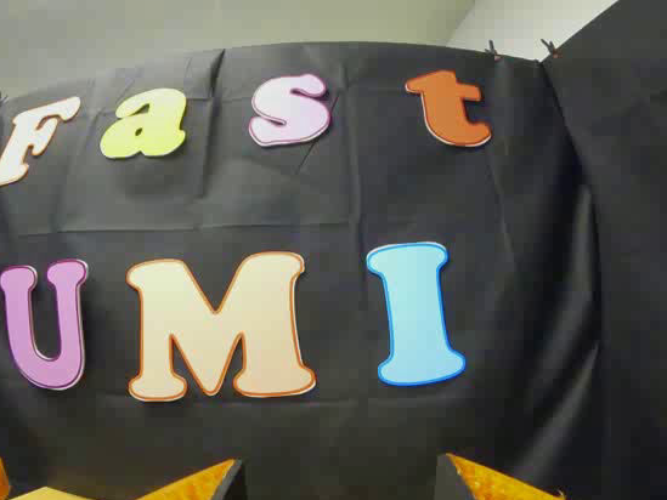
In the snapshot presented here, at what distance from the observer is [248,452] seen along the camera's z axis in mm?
644

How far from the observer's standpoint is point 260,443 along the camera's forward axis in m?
0.652

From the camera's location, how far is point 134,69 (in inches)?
37.71

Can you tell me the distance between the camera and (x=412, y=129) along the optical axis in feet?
3.014

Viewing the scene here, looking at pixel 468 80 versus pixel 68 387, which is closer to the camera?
pixel 68 387

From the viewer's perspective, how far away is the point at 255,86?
94.0 centimetres

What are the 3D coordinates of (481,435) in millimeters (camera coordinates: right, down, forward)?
(314, 433, 689)

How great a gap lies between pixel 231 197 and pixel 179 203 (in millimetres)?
117

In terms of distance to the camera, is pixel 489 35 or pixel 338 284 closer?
pixel 338 284

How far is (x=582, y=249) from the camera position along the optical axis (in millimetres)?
843

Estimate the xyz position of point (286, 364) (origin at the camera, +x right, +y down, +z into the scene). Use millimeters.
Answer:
(-91, 247, 709)

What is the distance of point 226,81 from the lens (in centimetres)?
94.4

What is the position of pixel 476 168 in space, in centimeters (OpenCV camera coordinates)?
(34.7, -23.4, 89.2)

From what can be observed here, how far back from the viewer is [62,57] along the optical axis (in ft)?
6.384

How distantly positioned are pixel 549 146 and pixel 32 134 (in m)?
1.472

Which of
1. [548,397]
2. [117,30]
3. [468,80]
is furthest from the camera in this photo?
[117,30]

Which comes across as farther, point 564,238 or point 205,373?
point 564,238

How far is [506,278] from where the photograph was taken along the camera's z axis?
79.5 cm

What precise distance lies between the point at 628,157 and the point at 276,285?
3.018 ft

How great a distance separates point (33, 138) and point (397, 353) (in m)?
1.177

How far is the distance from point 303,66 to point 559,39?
94.3cm

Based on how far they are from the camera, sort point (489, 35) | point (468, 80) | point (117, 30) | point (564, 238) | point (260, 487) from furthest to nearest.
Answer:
point (117, 30), point (489, 35), point (468, 80), point (564, 238), point (260, 487)

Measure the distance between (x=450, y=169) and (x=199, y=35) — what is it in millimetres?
2222
